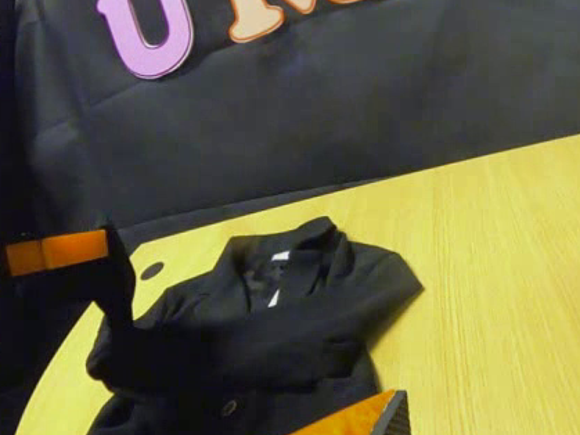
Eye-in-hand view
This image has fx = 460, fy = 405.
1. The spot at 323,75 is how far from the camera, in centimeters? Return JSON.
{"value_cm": 85.8}
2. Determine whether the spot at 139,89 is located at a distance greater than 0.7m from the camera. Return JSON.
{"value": true}
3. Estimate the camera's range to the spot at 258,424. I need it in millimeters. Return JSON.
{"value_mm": 362}
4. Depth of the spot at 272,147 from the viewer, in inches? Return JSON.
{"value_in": 38.6}
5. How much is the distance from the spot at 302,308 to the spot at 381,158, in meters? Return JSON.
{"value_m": 0.539}
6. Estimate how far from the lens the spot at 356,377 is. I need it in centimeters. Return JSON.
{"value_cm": 35.5}
